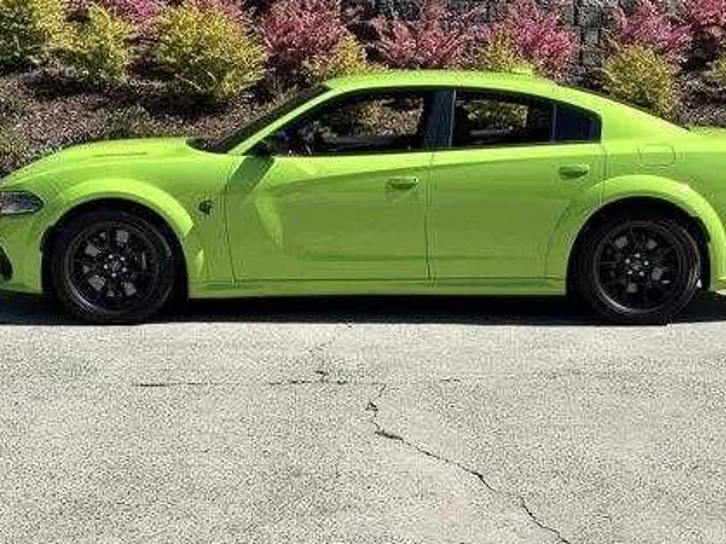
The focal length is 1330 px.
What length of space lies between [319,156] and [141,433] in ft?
8.61

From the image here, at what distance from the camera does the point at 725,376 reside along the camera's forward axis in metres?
6.60

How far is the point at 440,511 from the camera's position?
4.69 m

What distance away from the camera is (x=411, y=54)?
14.0 metres

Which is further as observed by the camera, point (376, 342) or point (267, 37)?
point (267, 37)

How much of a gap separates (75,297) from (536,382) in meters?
2.81

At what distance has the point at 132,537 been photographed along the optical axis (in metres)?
4.45

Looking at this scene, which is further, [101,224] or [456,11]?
[456,11]

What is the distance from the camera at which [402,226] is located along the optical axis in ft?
25.1

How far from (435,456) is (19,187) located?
357cm

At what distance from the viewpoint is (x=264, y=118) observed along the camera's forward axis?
8.06 m

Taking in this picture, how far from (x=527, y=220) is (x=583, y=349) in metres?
0.87

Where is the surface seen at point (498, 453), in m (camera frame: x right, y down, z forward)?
(0.54, 0.72, 5.35)

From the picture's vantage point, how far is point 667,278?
25.4 ft

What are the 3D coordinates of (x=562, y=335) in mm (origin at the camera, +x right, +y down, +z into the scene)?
(1130, 358, 7567)

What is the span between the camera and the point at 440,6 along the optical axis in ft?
47.5

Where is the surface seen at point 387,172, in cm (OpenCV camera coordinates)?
(14, -57, 767)

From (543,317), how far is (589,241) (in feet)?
2.10

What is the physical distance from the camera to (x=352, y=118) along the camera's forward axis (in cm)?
791

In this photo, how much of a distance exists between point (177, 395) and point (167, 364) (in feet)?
2.08
